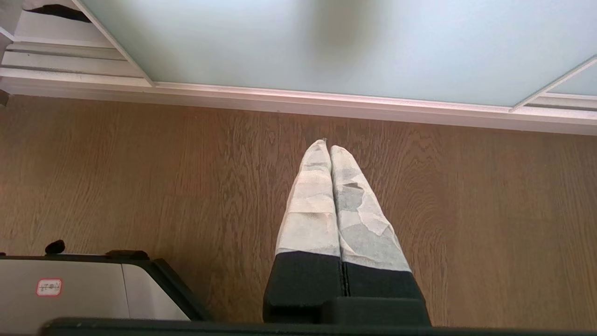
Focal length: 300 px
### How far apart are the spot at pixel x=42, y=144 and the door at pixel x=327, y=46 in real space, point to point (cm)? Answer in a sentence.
The spot at pixel x=42, y=144 and the door at pixel x=327, y=46 sit about 72.2 cm from each other.

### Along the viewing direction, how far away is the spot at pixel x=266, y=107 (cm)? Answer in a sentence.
The distance between the lens and the spot at pixel x=266, y=107 is 74.6 cm.

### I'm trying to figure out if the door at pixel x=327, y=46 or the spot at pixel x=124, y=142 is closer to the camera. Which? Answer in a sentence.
Weighing the door at pixel x=327, y=46 against the spot at pixel x=124, y=142 for camera distance, the nearer is the door at pixel x=327, y=46.

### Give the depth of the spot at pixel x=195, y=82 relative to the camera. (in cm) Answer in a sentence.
The camera is separated from the spot at pixel x=195, y=82 by 67.5 cm.

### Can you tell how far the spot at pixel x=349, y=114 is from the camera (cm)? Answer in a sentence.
The spot at pixel x=349, y=114 sits 74.8 cm from the camera.

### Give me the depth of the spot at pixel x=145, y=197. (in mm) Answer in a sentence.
The spot at pixel x=145, y=197 has a depth from the camera of 704 mm.

